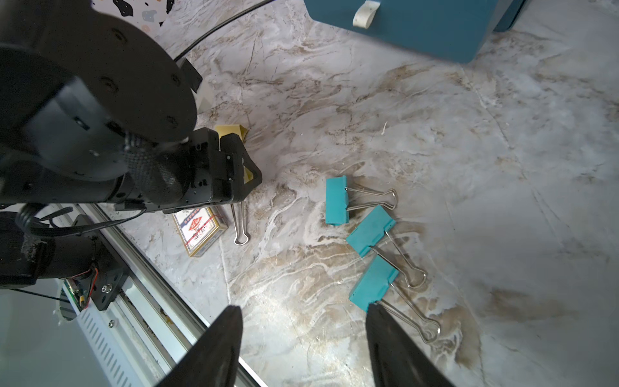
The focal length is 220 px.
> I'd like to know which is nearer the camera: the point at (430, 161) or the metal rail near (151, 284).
The point at (430, 161) is in front.
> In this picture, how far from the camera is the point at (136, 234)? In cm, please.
About 37.1 centimeters.
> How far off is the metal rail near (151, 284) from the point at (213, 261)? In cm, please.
Estimated: 11.6 centimeters.
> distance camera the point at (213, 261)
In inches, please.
I'd say 11.9 inches.
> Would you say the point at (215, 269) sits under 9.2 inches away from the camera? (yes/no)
no
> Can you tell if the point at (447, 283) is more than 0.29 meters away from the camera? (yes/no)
no
